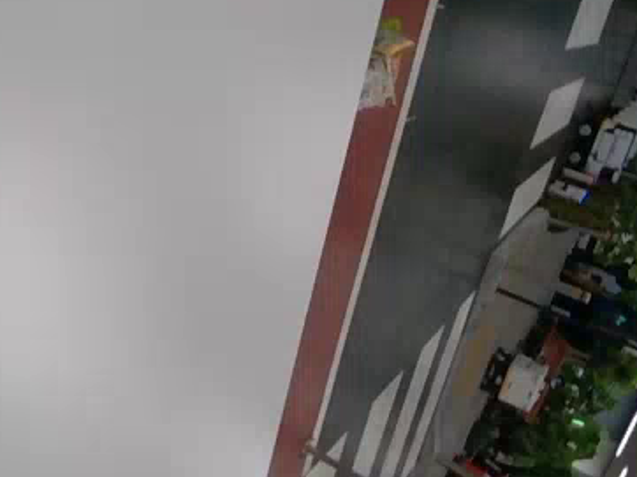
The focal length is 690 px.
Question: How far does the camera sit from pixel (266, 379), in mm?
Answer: Somewhere near 645 mm.

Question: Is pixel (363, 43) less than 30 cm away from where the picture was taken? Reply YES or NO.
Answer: NO

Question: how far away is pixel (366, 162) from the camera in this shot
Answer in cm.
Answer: It's roughly 310.5 cm from the lens.

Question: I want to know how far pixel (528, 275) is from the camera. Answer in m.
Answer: About 8.449 m.

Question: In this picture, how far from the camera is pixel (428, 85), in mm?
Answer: 3421 mm or so.

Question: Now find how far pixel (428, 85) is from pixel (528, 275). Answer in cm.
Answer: Looks like 551.5 cm.

